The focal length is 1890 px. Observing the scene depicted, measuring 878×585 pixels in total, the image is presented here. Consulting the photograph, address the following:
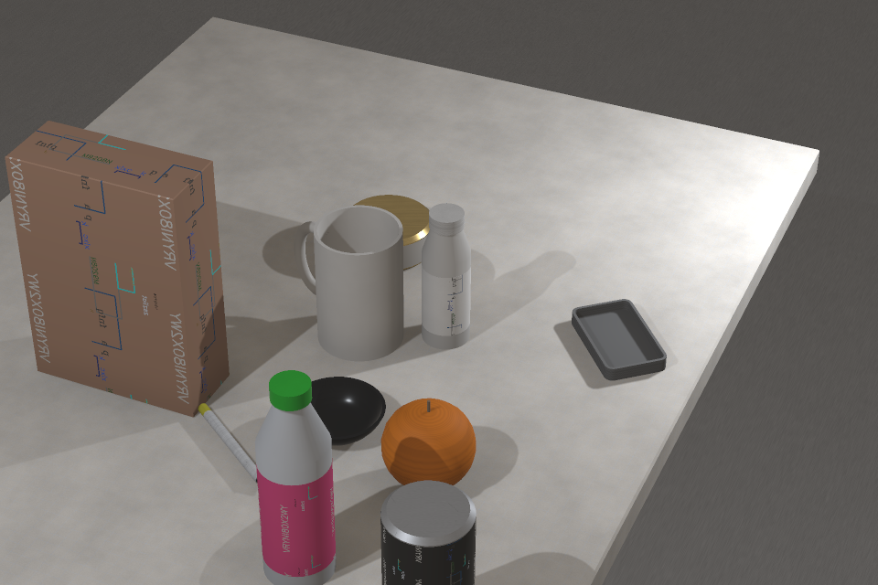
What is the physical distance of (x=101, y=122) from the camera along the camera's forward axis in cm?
195.3

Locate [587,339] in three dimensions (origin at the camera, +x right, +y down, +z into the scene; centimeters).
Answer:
(12.9, 4.1, 164.0)

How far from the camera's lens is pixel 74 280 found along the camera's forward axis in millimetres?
1536

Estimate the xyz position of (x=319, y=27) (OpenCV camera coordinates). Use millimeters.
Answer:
(-237, -526, 3750)

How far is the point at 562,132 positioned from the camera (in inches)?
76.48

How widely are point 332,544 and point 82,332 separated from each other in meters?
0.312

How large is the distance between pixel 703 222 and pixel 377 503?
0.500 metres

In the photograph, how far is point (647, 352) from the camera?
1.638 meters

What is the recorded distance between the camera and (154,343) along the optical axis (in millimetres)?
1538

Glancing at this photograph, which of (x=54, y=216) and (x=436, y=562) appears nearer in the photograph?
(x=436, y=562)

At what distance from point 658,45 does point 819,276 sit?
802 millimetres

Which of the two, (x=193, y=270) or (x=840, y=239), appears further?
(x=840, y=239)

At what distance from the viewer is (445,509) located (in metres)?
1.300

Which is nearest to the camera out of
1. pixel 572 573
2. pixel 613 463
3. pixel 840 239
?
pixel 572 573

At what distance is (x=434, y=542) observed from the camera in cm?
127.7

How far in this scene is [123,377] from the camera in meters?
1.576

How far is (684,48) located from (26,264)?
2.333 metres
